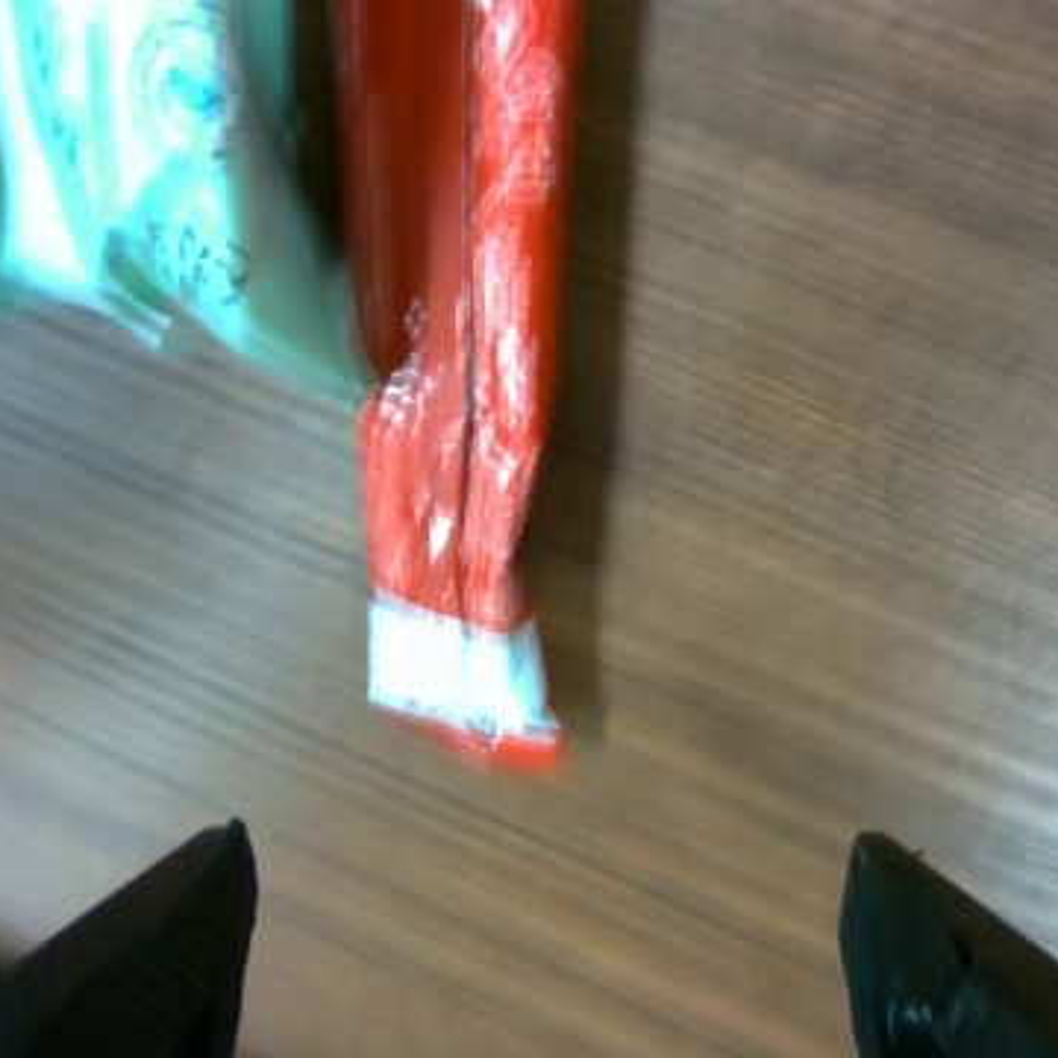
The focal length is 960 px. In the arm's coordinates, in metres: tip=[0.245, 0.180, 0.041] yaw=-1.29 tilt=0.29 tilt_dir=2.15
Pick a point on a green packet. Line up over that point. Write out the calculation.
Green packet: at (42, 136)
Spot straight below the gripper: (653, 582)
Offset right in the image: about -0.061 m
Offset up in the image: about 0.063 m
Image right, in the arm's axes = (cos(yaw), sin(yaw)) = (cos(-1.29), sin(-1.29)) = (0.277, -0.961)
Image up, in the arm's axes = (-sin(yaw), cos(yaw)) = (0.961, 0.277)
Move = offset right * image right + offset up * image up = -0.061 * (0.277, -0.961) + 0.063 * (0.961, 0.277) = (0.044, 0.076) m
New position = tip + move = (0.245, 0.180) + (0.044, 0.076) = (0.289, 0.256) m
Distance to move = sqrt(0.044^2 + 0.076^2) = 0.088 m
Already lined up (within 0.02 m)? 0.088 >= 0.02, so no
